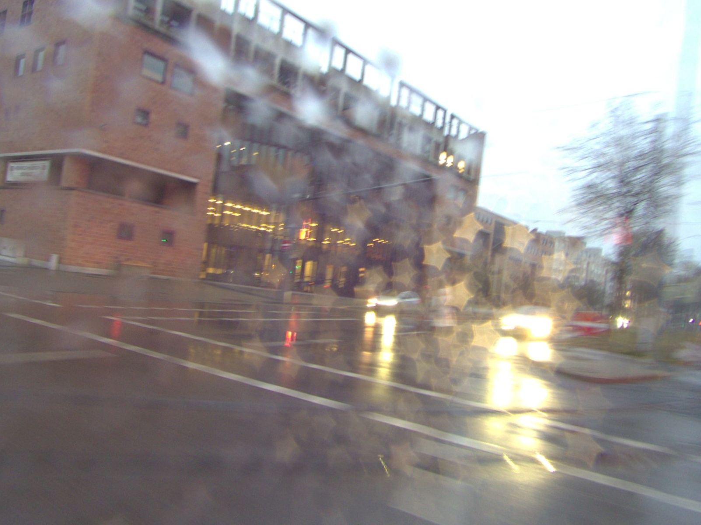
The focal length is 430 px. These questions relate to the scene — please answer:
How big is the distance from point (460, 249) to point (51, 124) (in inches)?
1515

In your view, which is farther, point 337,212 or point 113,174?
point 337,212

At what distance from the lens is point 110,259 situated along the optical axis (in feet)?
81.4

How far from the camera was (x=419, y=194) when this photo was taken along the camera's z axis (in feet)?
133

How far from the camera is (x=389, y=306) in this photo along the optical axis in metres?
26.1

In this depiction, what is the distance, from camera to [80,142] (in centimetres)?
2365

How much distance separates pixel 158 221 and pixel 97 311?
6168 millimetres

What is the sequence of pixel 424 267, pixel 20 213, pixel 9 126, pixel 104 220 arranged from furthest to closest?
1. pixel 424 267
2. pixel 9 126
3. pixel 20 213
4. pixel 104 220

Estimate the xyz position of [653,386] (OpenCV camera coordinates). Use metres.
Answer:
(6.64, 2.61, 9.49)

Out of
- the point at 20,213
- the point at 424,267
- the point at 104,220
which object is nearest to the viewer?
the point at 104,220

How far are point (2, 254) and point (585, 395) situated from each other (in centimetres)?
3167

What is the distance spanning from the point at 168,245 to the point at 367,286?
49.8 ft

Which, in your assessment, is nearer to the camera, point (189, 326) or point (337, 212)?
point (189, 326)

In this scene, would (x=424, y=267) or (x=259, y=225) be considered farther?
(x=424, y=267)

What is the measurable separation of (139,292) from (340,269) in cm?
1619

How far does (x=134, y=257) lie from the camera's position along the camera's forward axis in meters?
25.7

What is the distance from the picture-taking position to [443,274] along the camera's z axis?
154ft

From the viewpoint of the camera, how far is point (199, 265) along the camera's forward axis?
2840 centimetres

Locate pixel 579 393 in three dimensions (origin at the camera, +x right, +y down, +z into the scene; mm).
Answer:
(4302, 2376, 8123)

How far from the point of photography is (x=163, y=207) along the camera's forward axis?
2936 centimetres

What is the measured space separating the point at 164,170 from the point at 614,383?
25588 mm

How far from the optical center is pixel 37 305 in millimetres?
24444

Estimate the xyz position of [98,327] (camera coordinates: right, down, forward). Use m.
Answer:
(-14.35, 3.58, 24.34)
